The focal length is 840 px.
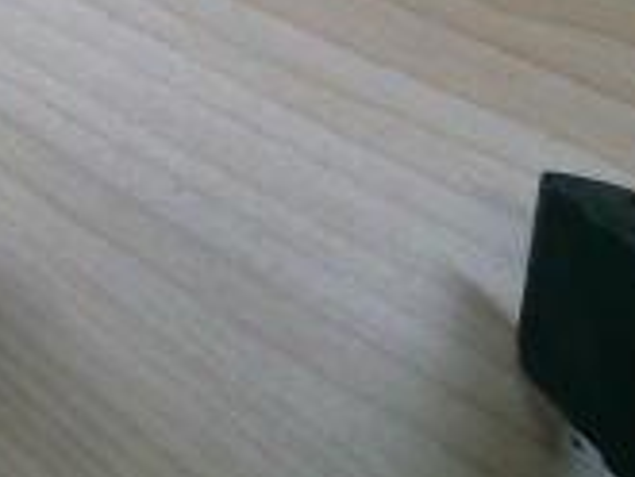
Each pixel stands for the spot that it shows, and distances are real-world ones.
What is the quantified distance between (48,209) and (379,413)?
0.050 m

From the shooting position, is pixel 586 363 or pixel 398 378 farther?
pixel 398 378

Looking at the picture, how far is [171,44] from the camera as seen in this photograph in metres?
0.124

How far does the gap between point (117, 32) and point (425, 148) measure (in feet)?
0.160

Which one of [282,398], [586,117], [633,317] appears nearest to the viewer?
[633,317]

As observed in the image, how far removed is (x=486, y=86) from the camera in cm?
13.0

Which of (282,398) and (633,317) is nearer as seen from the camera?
(633,317)

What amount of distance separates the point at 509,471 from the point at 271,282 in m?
0.036

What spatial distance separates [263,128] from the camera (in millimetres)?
120

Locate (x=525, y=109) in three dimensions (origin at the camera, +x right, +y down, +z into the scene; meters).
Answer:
(0.030, -0.019, 0.130)

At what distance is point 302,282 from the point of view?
11.2cm

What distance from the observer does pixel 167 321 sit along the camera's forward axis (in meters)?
0.106

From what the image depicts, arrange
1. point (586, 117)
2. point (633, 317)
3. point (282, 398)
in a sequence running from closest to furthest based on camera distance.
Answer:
point (633, 317) < point (282, 398) < point (586, 117)

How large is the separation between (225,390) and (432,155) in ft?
0.149

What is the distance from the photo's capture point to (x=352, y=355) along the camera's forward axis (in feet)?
0.357

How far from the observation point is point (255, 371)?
10.6 cm

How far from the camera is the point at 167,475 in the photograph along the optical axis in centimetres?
9.9

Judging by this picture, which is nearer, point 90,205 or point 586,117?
point 90,205

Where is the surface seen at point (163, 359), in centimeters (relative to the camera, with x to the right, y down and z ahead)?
(-1.9, 1.5, 10.4)

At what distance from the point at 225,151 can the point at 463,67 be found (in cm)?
4.0

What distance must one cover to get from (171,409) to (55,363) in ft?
0.050

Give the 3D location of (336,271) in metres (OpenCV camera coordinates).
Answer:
(0.002, 0.004, 0.113)

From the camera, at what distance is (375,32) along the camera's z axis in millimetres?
131
